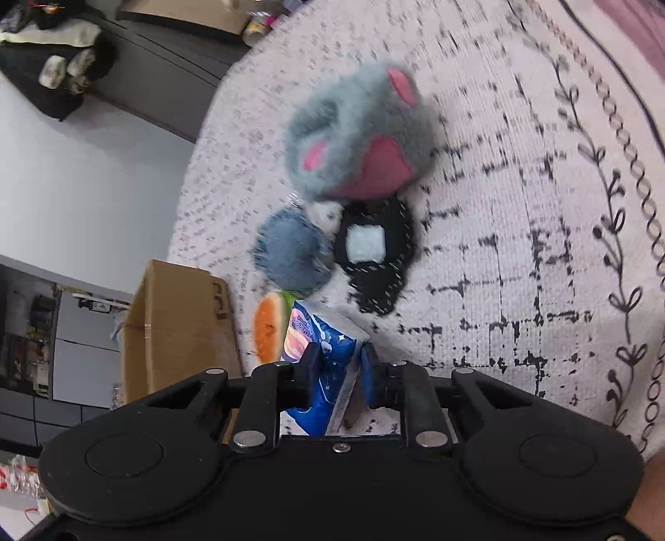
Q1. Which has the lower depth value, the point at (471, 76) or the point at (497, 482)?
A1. The point at (471, 76) and the point at (497, 482) differ in depth, and the closer of them is the point at (497, 482).

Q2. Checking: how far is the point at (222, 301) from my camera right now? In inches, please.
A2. From where the picture was taken, the point at (222, 301) is about 12.7 inches away.

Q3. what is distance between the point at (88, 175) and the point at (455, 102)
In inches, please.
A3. In the real scene, the point at (88, 175) and the point at (455, 102) are separated by 61.4 inches, point to point.

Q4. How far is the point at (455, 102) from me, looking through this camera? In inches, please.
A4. The range from the camera to the point at (455, 102) is 6.8 inches.

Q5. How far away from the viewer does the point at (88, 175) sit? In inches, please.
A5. From where the picture was taken, the point at (88, 175) is about 40.7 inches away.

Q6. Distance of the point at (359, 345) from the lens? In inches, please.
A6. The depth at the point at (359, 345) is 5.4 inches.

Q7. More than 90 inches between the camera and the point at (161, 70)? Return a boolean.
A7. False

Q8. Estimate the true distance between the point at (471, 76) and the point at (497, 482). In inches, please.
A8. distance from the point at (471, 76) to the point at (497, 482) is roughly 8.7 inches

